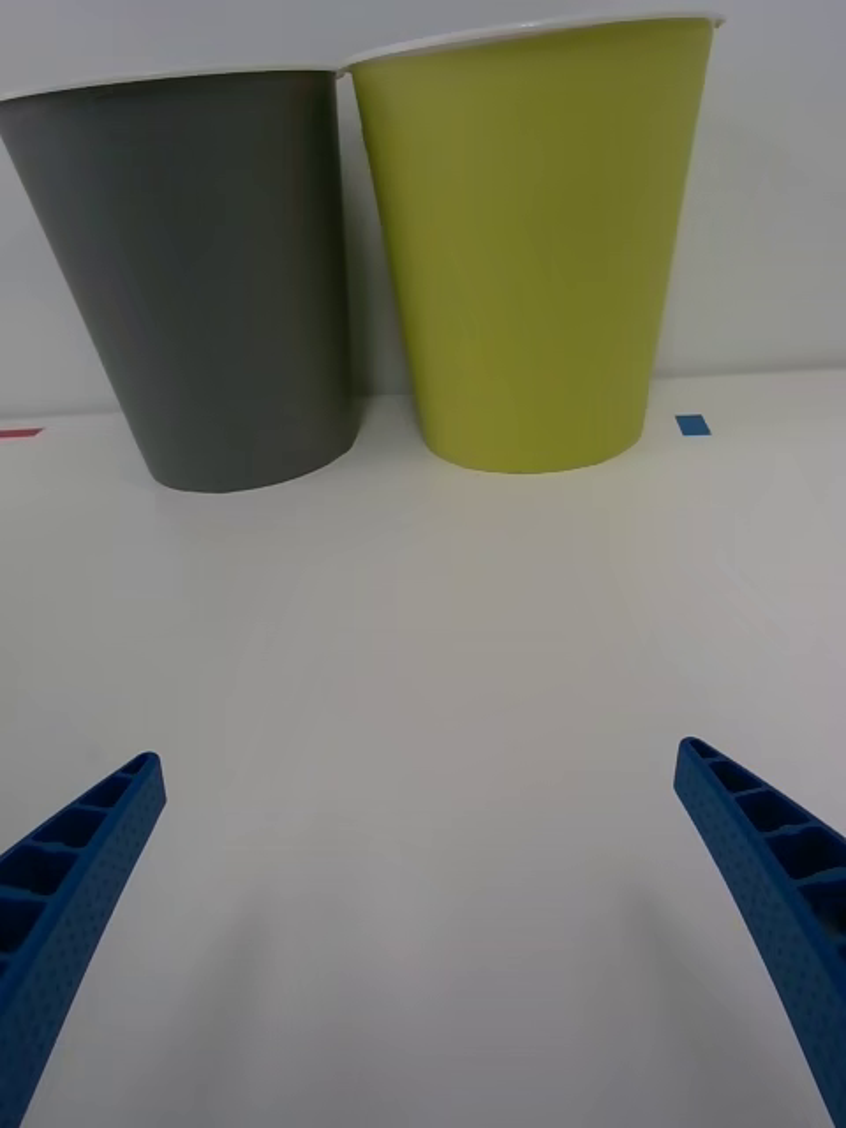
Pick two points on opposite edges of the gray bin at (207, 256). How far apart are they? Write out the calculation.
Real span ≈ 23.0 cm
Opposite edges: (165, 79), (193, 488)
Span in the image = √((193 - 165)² + (488 - 79)²) = 410 px
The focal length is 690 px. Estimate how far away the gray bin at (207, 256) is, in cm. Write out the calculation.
Depth = focal length · real span / span in the image = 690 · 23.0 / 410 = 38.7 cm
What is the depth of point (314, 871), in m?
0.220
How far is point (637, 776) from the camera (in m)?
0.239
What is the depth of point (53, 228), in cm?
37.9
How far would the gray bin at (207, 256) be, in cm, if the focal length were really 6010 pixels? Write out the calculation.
Depth = focal length · real span / span in the image = 6010 · 23.0 / 410 = 337.1 cm
